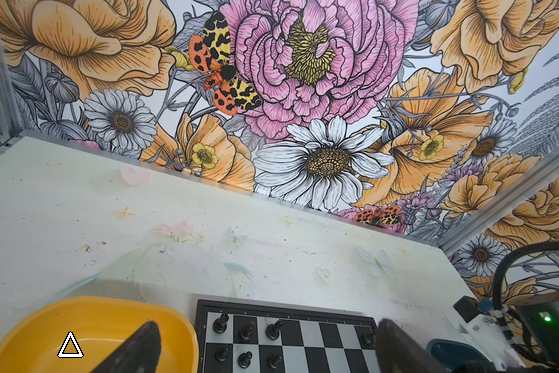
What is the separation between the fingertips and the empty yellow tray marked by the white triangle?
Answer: about 11.1 in
